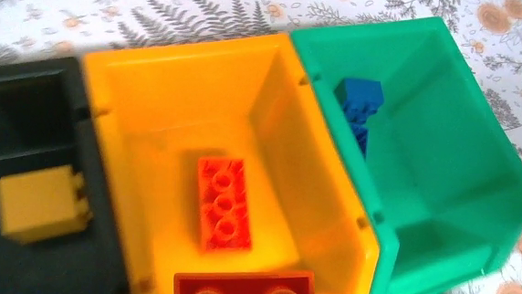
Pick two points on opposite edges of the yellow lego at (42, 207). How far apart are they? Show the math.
Real size ≈ 4.2 cm
Edges: (35, 171), (49, 238)
Size in the image = √((49 − 35)² + (238 − 171)²) = 68 px
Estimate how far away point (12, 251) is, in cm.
21.6
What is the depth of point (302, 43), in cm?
21.4
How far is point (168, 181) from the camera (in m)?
0.249
